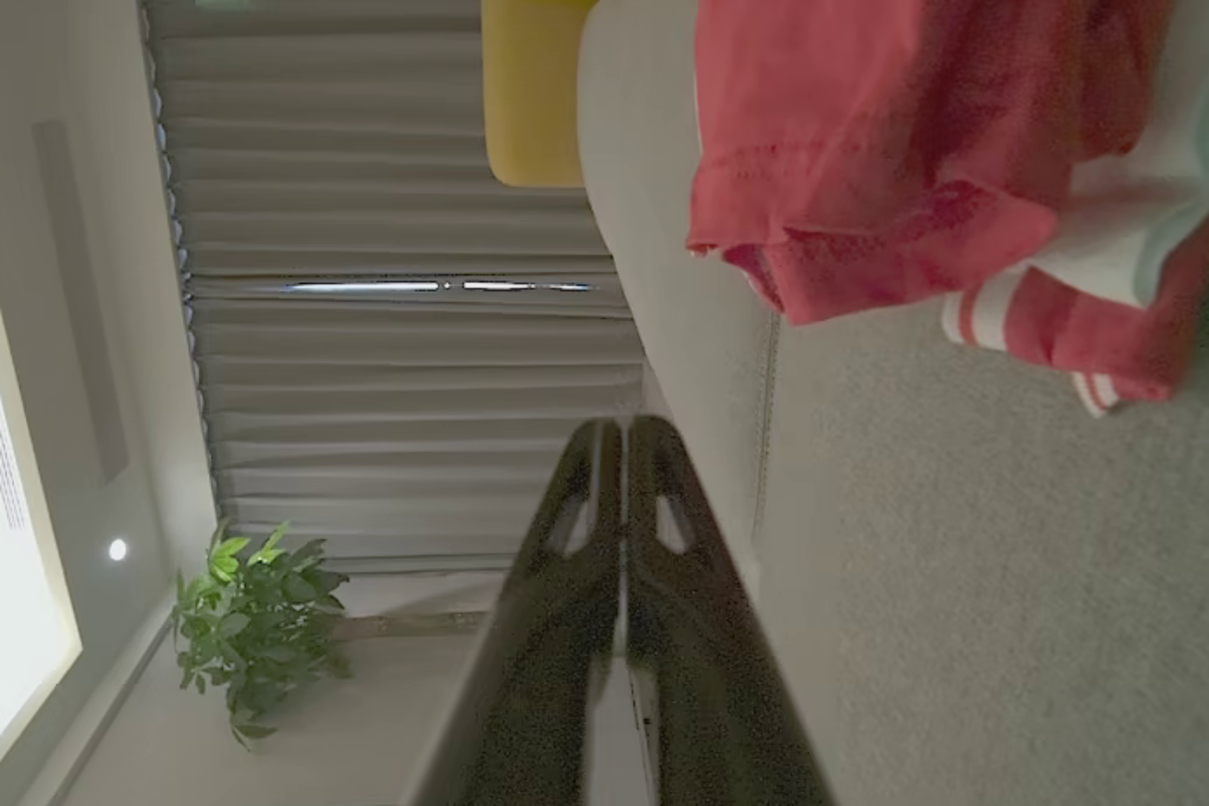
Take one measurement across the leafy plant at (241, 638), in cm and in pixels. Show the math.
Real size ≈ 69.5 cm
Endpoints: (183, 683), (331, 570)
Size in the image = √((331 - 183)² + (683 - 570)²) = 186 px
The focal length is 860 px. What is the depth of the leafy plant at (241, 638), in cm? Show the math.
Distance from the camera = focal length · real size / size in the image = 860 · 69.5 / 186 = 321.3 cm
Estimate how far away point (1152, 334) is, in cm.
13.8
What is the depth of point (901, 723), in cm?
25.4
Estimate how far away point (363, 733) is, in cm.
328.9
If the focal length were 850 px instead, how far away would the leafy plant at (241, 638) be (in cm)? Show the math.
Distance from the camera = focal length · real size / size in the image = 850 · 69.5 / 186 = 317.6 cm
